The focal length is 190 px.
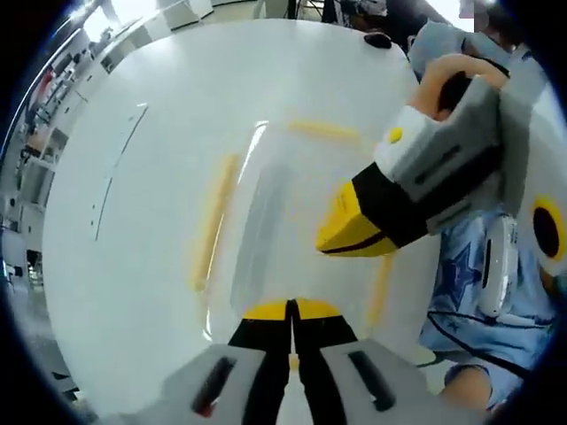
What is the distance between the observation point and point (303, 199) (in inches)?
8.59

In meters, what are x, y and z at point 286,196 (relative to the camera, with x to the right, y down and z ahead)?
(-0.003, -0.018, 0.219)

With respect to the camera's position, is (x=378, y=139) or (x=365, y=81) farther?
(x=365, y=81)

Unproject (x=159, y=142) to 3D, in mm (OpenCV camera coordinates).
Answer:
(-218, -116, 242)

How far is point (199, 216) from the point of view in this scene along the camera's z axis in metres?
0.215

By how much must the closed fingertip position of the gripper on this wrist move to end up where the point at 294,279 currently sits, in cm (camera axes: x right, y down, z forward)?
(0.9, 2.5, 7.5)

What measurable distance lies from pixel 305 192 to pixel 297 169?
1.23 inches

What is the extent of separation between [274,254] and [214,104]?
0.829 feet

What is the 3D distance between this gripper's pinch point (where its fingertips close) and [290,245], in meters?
0.084

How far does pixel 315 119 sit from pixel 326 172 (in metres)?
0.087

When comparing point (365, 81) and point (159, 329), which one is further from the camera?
point (365, 81)

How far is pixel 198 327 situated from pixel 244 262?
0.112 meters

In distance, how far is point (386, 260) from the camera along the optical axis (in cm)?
20.1

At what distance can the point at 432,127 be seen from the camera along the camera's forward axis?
0.047 meters

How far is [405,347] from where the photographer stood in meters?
0.172

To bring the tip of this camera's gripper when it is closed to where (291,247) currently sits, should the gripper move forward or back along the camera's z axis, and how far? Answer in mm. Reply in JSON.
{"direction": "forward", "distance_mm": 82}

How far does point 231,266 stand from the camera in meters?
0.202

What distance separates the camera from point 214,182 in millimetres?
224

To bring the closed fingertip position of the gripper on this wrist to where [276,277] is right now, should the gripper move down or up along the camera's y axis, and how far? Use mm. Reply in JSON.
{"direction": "down", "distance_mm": 23}

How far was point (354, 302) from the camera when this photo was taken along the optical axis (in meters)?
0.192

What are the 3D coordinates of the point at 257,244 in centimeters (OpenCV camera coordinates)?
(-3.6, 3.8, 20.8)

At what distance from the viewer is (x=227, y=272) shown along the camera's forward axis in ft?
0.658

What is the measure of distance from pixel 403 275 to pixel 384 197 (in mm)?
184

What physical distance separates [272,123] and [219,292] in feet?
0.763

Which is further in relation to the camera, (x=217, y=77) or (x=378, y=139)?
(x=217, y=77)
